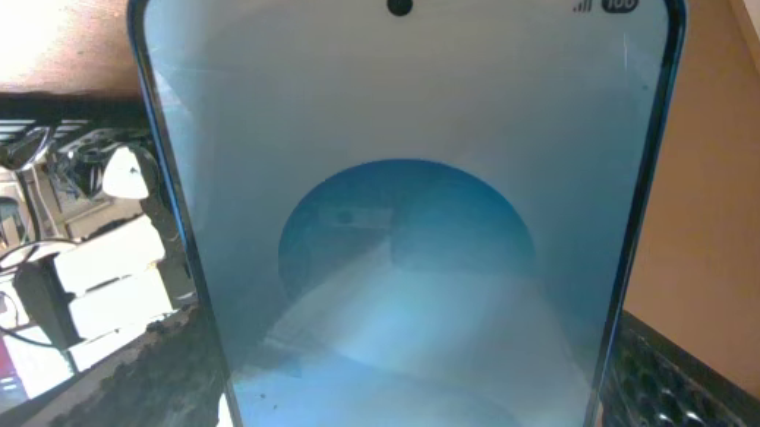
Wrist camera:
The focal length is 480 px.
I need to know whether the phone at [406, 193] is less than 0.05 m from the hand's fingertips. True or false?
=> True
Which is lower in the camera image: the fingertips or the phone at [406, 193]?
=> The fingertips
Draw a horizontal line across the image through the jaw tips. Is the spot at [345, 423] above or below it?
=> Below
